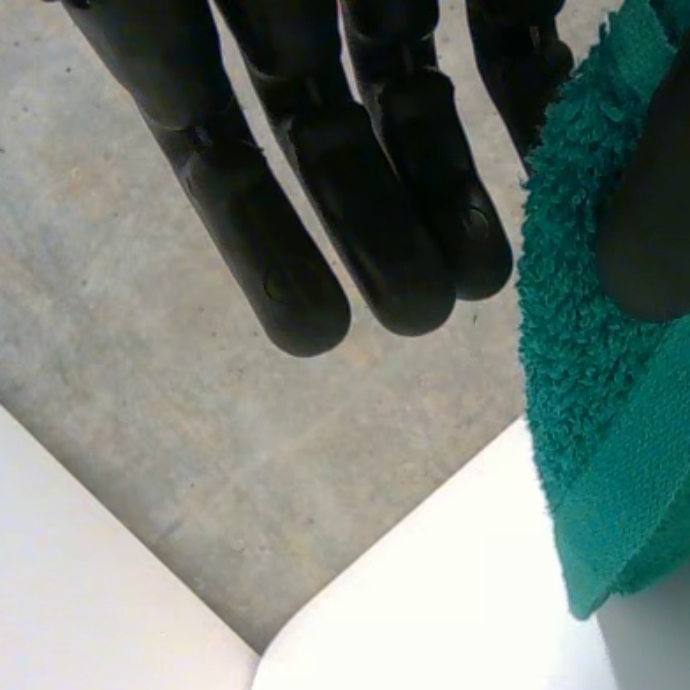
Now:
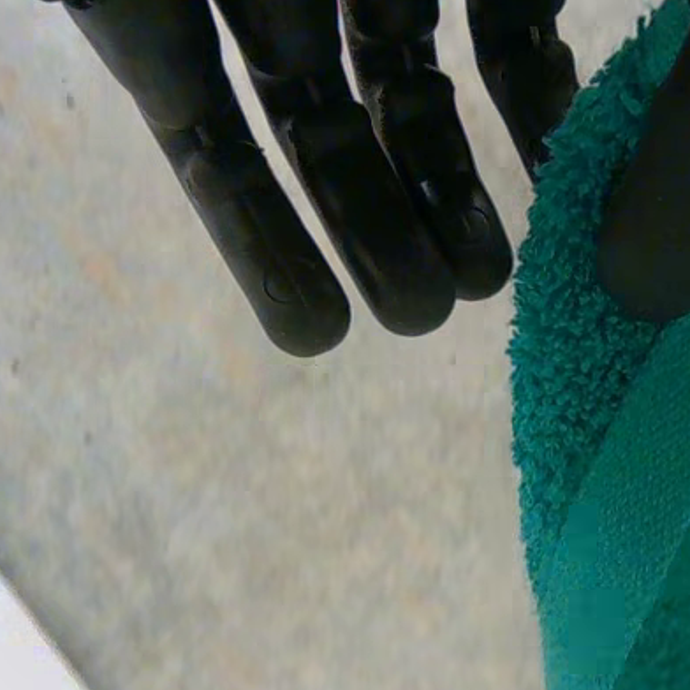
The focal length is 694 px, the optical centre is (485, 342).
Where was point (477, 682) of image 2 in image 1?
[416, 412]
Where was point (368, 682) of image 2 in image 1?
[307, 413]
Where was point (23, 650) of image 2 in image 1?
out of view
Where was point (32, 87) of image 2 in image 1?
out of view
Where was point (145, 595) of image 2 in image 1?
[67, 332]
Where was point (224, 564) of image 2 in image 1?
[147, 299]
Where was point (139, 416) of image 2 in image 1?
[35, 142]
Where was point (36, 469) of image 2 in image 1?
out of view
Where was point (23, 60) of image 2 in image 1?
out of view
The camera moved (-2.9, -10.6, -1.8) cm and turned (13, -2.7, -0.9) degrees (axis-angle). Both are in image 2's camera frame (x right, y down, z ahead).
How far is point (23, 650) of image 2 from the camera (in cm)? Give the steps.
Match in image 1: out of view, so can't triangulate
Depth by eye: about 56.0 cm
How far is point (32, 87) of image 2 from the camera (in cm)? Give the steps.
Match in image 1: out of view, so can't triangulate
Depth by eye: about 65.9 cm
